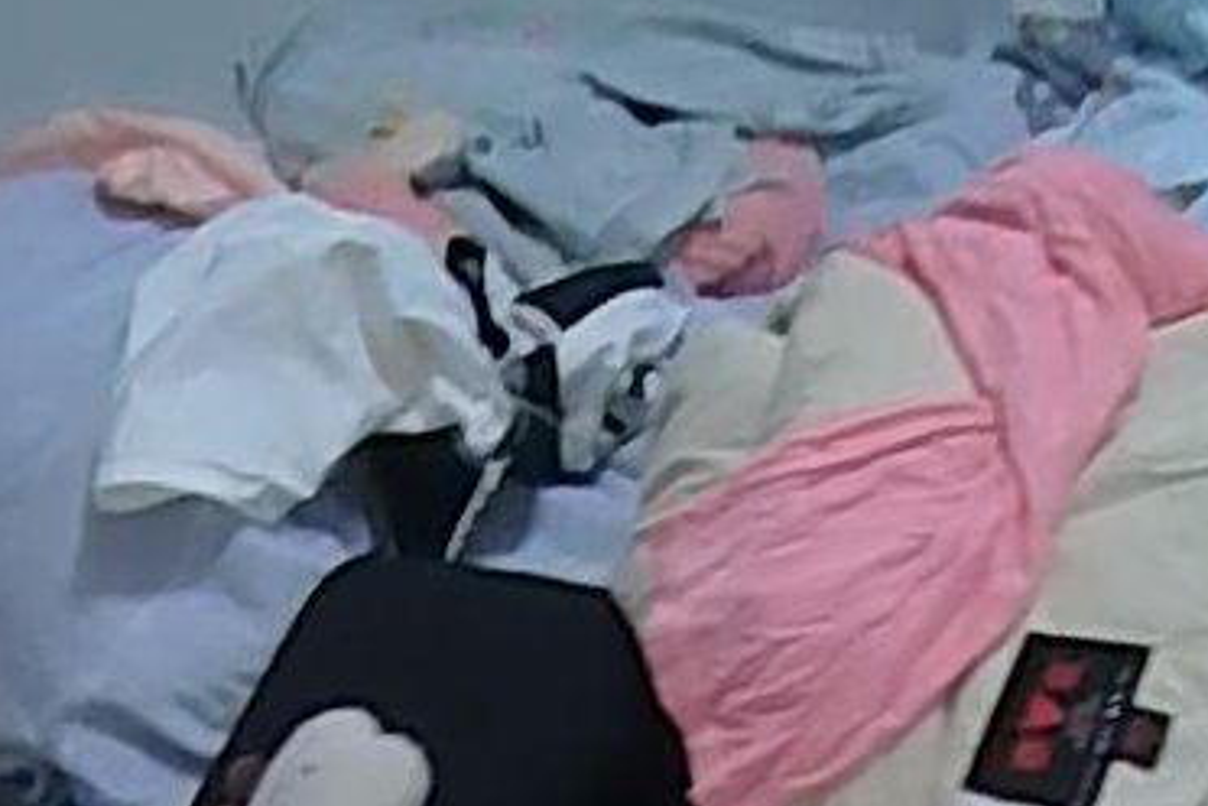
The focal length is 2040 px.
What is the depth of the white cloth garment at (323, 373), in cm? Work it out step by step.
Edges: (112, 397), (511, 399)
True span: about 19.9 cm
Apparent span = sqrt((511 - 112)^2 + (399 - 397)^2) = 399 px
Depth = focal length * true span / apparent span = 2040 * 19.9 / 399 = 101.7 cm
